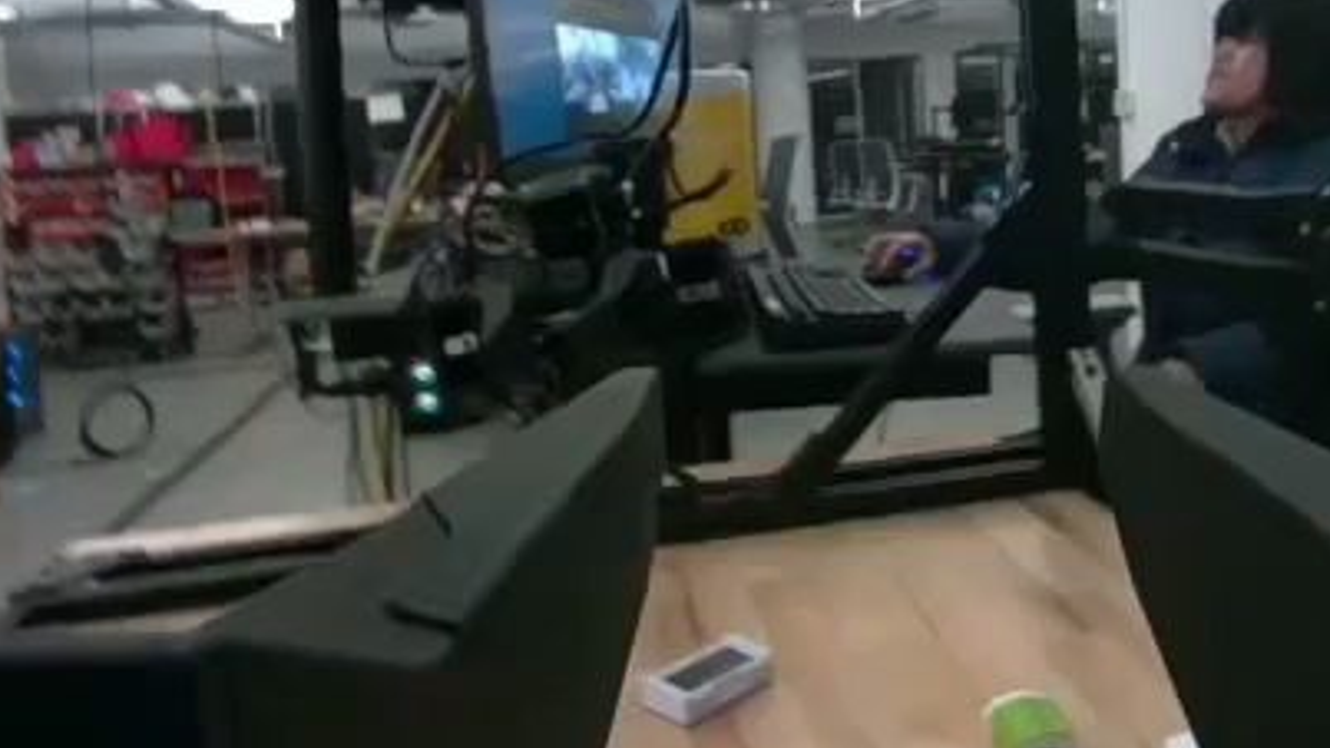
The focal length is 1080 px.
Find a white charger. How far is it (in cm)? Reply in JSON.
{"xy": [696, 686], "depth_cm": 53.2}
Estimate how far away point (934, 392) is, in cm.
107.2
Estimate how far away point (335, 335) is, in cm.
112.2
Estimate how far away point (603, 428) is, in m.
0.088
